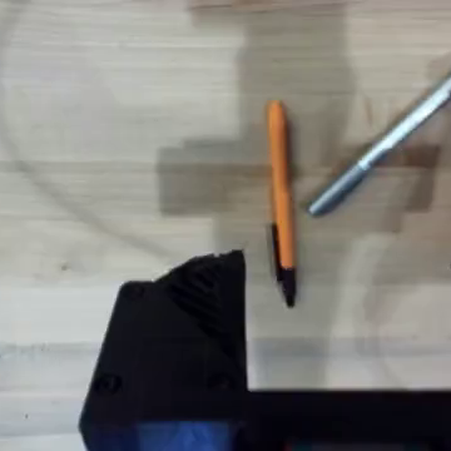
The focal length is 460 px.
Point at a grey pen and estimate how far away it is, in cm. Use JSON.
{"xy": [345, 183], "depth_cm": 30.3}
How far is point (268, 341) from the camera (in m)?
0.357
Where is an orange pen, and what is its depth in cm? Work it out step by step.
Pixel: (283, 243)
Opposite edges: (274, 100), (287, 304)
Span in pixels = √((287 − 274)² + (304 − 100)²) = 204 px
Actual span ≈ 14.5 cm
Depth = focal length × actual span ÷ span in pixels = 460 × 14.5 ÷ 204 = 32.7 cm
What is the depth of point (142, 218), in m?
0.312
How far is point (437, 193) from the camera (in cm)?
32.1
